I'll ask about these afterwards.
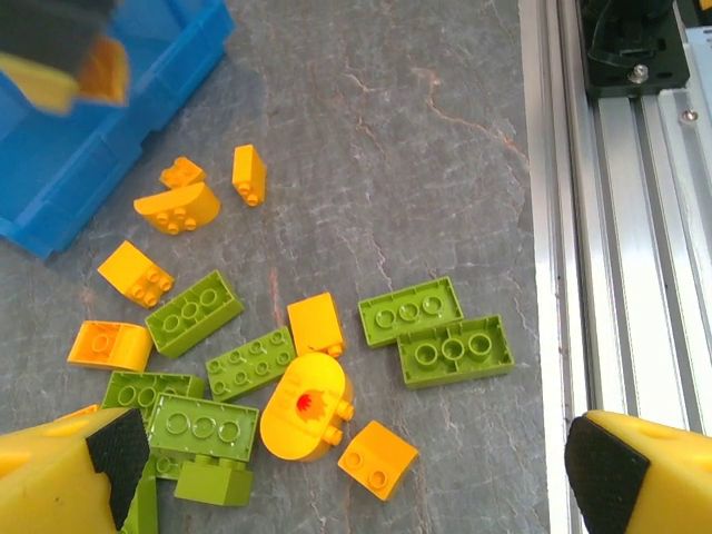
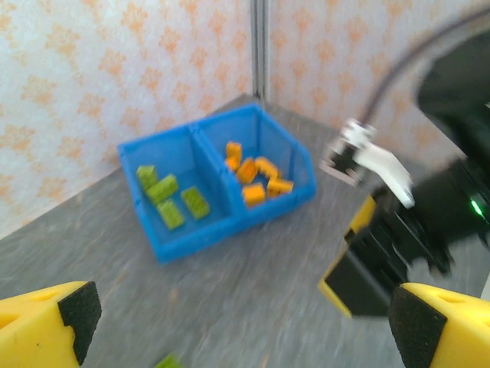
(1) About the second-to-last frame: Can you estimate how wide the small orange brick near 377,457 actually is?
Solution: approx. 3.2 cm
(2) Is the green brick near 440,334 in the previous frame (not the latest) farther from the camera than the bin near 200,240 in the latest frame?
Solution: no
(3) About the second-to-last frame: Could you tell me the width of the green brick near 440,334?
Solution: approx. 3.5 cm
